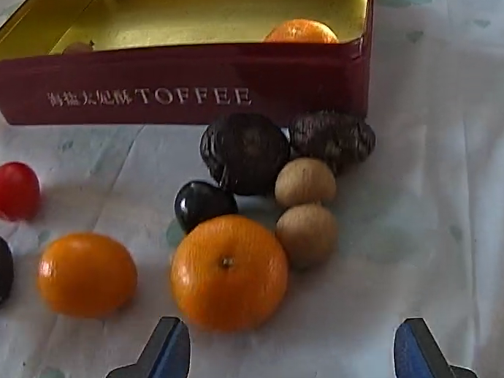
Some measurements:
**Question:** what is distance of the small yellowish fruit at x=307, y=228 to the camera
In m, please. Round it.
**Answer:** ~0.17 m

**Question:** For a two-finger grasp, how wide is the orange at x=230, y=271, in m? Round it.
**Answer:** ~0.04 m

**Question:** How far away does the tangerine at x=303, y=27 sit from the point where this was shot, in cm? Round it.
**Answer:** ~22 cm

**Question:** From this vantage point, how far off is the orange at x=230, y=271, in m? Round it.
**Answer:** ~0.15 m

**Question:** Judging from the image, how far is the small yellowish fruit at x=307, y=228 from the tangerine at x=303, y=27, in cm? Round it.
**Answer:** ~12 cm

